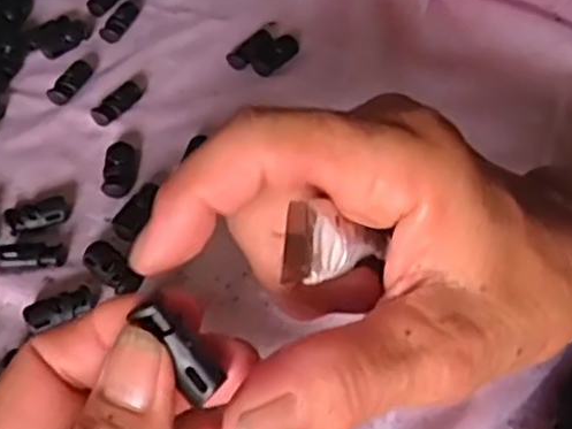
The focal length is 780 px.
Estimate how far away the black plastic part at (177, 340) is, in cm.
18.3
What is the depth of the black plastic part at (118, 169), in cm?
36.9
